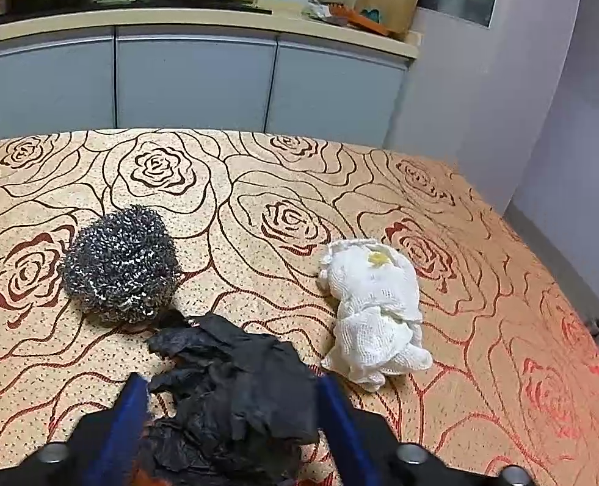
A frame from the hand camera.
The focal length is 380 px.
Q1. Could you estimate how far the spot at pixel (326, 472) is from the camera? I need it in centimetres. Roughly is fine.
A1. Roughly 13cm

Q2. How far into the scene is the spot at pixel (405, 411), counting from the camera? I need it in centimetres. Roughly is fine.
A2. Roughly 16cm

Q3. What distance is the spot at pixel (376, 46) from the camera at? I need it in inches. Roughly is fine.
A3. Roughly 34in

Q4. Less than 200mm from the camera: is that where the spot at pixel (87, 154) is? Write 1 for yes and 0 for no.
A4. 0

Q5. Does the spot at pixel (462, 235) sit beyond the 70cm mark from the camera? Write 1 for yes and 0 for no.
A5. 0

